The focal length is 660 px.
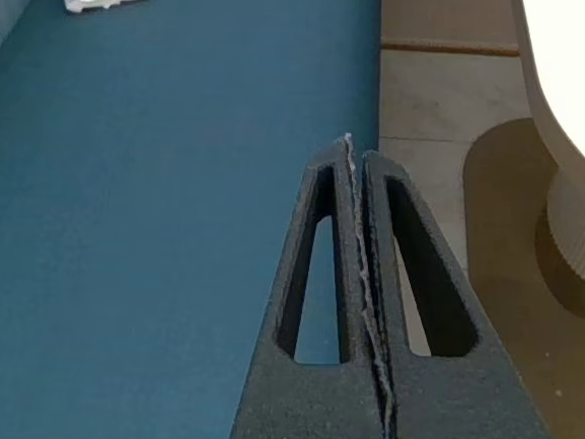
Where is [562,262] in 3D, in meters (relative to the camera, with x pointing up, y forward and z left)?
(-0.074, 1.156, -0.472)

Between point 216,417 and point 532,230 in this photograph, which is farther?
point 532,230

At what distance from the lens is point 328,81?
86.7 cm

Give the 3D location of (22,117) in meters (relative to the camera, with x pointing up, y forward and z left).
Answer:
(0.131, 0.842, 0.344)

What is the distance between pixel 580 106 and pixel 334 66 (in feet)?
1.791

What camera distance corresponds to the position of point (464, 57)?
172.9 cm

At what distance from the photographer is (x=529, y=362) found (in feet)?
3.681

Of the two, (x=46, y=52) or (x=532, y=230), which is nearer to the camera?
(x=46, y=52)

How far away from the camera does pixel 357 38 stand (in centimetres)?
94.2

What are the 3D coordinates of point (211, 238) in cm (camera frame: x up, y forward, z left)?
(-2.0, 70.8, 8.5)

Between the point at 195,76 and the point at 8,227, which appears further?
the point at 195,76

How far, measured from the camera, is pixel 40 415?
596mm

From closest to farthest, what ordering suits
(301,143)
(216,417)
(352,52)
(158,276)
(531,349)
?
(216,417)
(158,276)
(301,143)
(352,52)
(531,349)

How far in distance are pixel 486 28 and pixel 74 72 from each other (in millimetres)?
1129

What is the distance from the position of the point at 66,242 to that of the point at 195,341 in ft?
0.629

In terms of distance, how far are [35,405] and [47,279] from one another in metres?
0.135

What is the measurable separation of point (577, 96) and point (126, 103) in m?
0.608

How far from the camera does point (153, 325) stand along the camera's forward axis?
2.110 ft

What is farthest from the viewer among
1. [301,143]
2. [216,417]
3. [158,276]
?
[301,143]

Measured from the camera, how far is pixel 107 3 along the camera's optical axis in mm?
988

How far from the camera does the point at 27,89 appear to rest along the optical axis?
87.8 cm

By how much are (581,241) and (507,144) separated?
1.406 ft

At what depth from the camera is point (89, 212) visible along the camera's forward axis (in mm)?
736
